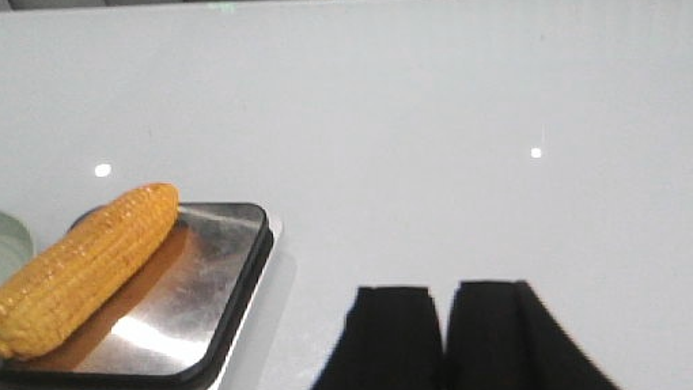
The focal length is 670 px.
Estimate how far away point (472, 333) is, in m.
0.100
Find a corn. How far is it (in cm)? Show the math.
Location: (49, 296)
Endpoints: (59, 240), (108, 297)
Span in pixels = √((108 - 59)² + (297 - 240)²) = 75 px
Real span ≈ 4.2 cm
Distance = focal length · real span / span in pixels = 670 · 4.2 / 75 = 37.5 cm
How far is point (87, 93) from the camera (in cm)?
69.7
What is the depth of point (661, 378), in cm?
36.8
